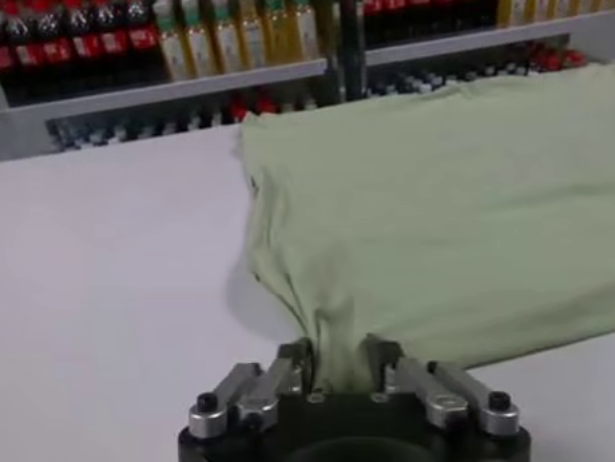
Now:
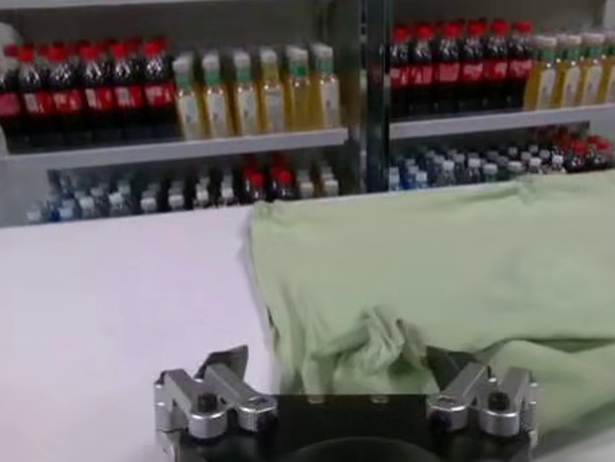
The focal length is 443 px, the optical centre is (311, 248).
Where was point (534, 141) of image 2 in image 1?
[512, 59]
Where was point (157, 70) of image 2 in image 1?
[138, 13]
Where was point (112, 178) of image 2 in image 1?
[109, 124]
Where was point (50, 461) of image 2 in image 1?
[102, 287]
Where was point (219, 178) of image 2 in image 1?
[209, 117]
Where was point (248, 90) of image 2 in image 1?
[227, 27]
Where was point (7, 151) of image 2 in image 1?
[7, 104]
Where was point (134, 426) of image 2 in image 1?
[154, 267]
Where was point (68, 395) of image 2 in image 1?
[106, 255]
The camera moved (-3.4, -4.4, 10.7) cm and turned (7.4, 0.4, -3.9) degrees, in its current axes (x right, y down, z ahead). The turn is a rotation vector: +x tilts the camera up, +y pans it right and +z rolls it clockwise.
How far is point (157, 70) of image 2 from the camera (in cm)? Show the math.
In image 1: (138, 13)
Lens distortion: small
Corrected for the turn = (138, 13) rotated by (-7.4, -0.4, 3.9) degrees = (158, 71)
Parallax in x = 158 - 157 = 1 px, too small to triangulate
Depth by eye: about 107.0 cm
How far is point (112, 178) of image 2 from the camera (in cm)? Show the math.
In image 1: (109, 124)
Lens distortion: small
Corrected for the turn = (109, 124) rotated by (-7.4, -0.4, 3.9) degrees = (118, 170)
Parallax in y = 170 - 178 = -8 px, too small to triangulate
Depth by eye: about 132.8 cm
